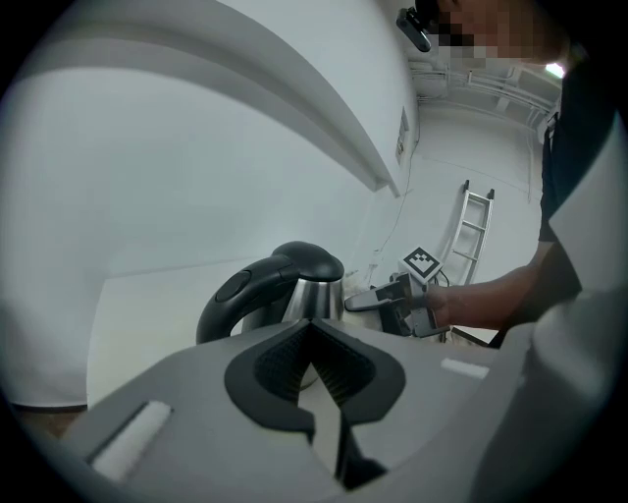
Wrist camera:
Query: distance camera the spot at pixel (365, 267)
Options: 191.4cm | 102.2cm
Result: 191.4cm
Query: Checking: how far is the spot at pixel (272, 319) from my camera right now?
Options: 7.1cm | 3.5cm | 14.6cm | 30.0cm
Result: 14.6cm
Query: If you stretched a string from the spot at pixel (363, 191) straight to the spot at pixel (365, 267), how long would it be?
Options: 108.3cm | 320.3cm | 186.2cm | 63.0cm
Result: 108.3cm
